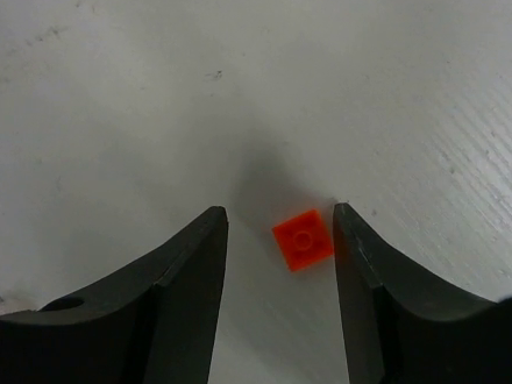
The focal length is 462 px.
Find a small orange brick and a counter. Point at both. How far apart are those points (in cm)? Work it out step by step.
Small orange brick: at (304, 239), depth ≈ 15.1 cm
Counter: at (444, 49), depth ≈ 15.0 cm
Offset across the image ≈ 7.7 cm
Depth offset = 15.1 − 15.0 = 0.1 cm
Total distance = √(offset across the image² + depth offset²) = √(7.7² + 0.1²) = 7.7 cm
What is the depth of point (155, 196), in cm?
16.2
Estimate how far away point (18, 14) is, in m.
0.17
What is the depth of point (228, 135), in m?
0.16
